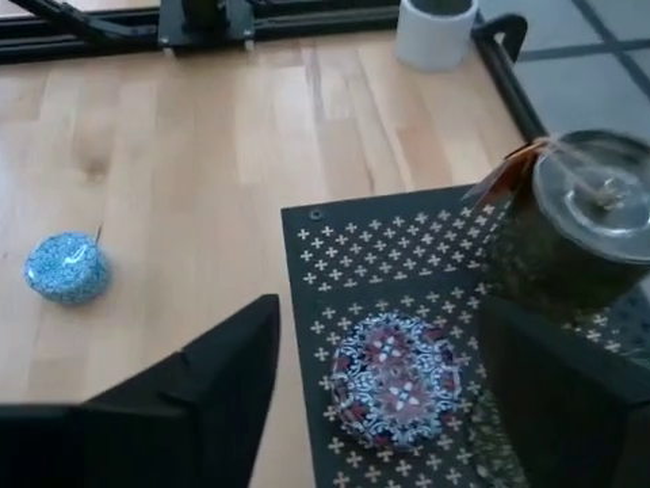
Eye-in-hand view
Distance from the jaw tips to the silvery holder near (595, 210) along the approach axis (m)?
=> 0.098 meters
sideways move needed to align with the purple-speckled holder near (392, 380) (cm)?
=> 1.2 centimeters right
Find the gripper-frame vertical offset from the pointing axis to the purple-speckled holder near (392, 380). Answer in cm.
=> 7.6 centimeters down
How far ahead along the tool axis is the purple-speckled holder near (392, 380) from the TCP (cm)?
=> 7.2 centimeters
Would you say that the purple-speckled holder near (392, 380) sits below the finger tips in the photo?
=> yes
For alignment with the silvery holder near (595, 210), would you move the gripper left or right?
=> right
